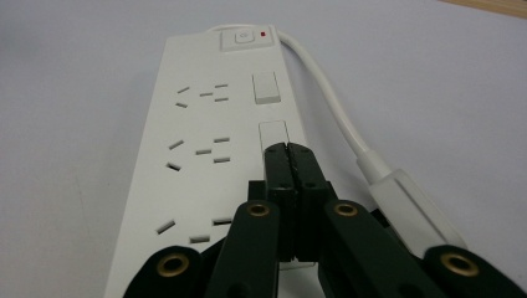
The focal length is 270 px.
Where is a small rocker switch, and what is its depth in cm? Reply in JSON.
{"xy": [271, 132], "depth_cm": 13.6}
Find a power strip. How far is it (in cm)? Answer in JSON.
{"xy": [199, 154], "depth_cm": 13.1}
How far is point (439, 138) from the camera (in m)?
0.157
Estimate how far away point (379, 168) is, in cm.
11.9
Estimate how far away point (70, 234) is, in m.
0.135
